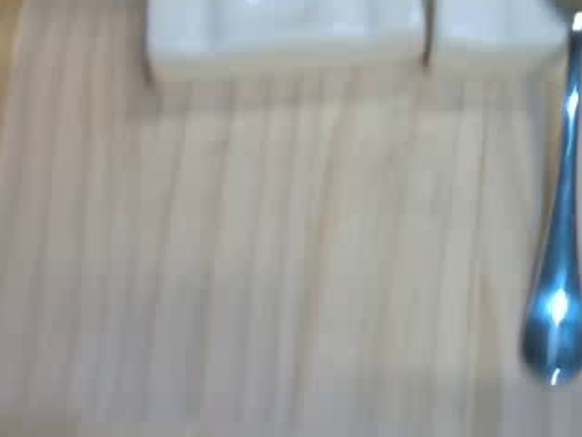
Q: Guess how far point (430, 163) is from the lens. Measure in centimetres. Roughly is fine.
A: 42 centimetres from the camera.
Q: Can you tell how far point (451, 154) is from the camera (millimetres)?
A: Looks like 425 millimetres.
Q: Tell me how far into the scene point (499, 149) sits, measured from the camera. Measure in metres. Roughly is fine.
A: Depth: 0.42 metres.
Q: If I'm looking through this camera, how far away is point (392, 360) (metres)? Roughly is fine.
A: 0.39 metres from the camera.
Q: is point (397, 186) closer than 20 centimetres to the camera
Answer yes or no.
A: no
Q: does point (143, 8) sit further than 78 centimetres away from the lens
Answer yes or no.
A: no
